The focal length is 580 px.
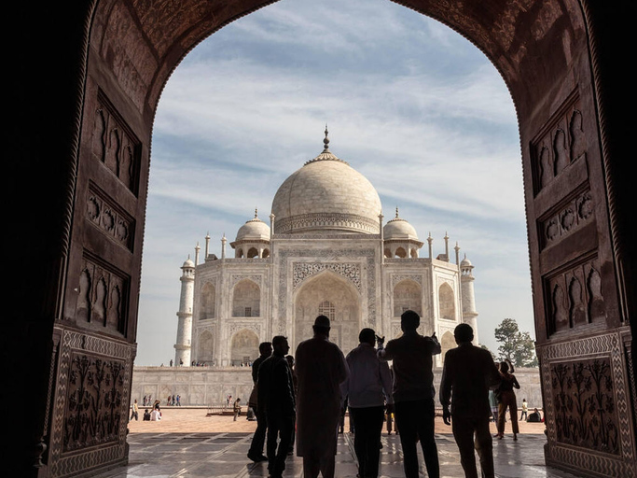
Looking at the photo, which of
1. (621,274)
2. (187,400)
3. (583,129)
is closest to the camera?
(621,274)

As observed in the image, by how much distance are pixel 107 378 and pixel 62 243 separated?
5.20 ft

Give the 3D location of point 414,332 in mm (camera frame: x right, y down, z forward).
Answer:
(704, 688, 4249)

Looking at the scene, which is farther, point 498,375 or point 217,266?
point 217,266

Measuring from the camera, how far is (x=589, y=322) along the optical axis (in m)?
4.53

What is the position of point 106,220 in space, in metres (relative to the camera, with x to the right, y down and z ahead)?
(-1.81, -0.16, 4.93)

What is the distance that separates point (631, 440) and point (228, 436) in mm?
6102

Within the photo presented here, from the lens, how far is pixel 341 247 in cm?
2881

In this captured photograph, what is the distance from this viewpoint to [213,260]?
31.5 m

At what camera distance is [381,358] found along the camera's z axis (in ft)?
14.6

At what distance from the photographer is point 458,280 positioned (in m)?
30.8

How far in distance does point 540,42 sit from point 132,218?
4.09m

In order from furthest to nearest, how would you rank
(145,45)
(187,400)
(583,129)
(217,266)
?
(217,266) → (187,400) → (145,45) → (583,129)

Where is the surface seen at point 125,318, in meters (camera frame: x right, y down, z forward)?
(-1.78, 0.74, 5.33)

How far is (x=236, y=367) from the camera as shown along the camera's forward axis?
945 inches

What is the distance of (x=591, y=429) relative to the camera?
14.3 feet

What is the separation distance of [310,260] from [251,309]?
438cm

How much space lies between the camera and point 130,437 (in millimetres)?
8475

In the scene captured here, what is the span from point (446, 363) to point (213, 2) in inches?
161

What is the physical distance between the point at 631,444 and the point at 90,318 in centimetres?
396

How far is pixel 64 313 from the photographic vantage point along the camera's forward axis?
3934 mm

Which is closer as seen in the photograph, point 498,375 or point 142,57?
point 498,375

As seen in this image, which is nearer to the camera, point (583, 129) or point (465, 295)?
point (583, 129)
